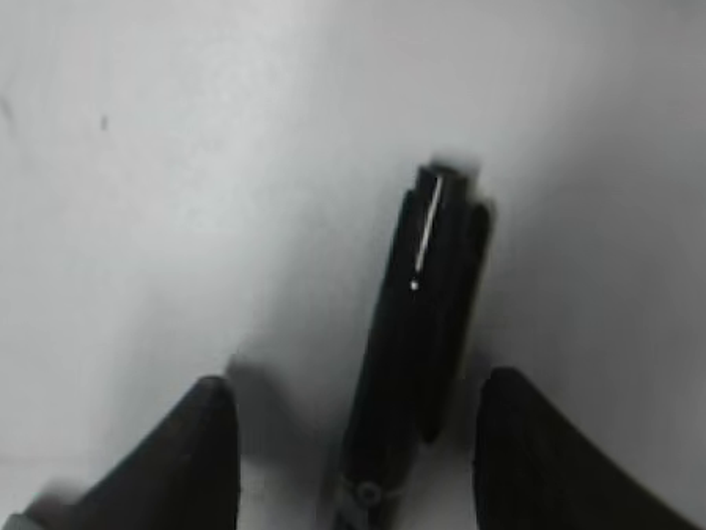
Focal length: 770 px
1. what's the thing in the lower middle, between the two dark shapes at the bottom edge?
a black pen, by the look of it
2. How far does the pen located at (x=415, y=335) sit from the surface at (x=79, y=351)?
Roughly 5.2 cm in a straight line.
3. How much distance separates the camera from the surface at (x=527, y=489)?
Somewhere near 9.4 cm.
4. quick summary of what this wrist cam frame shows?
A blurry close-up of a dark pen-like object on a pale surface, with dark gripper fingers reaching in on either side at the bottom.
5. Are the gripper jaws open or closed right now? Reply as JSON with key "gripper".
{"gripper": "open"}
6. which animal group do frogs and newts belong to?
Frogs and newts are amphibians.
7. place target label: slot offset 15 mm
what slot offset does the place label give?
15 mm
